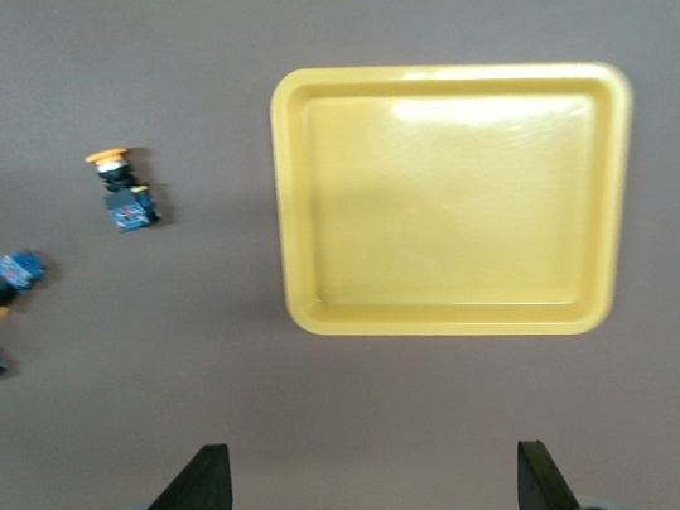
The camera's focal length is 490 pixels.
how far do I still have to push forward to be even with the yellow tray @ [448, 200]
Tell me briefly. Roughly 13.7 inches ahead of the tips.
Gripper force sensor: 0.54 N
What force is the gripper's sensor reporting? The gripper's force sensor reports 0.54 N.
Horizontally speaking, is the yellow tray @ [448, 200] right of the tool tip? yes
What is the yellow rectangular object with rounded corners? It is a shallow, empty tray.
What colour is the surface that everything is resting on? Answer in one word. Grey
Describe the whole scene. An empty yellow tray lies on a plain grey surface. Small toy-like objects with blue, black and orange parts are to its left, some cut off by the edge of the photo. Two dark gripper fingers show at the bottom.
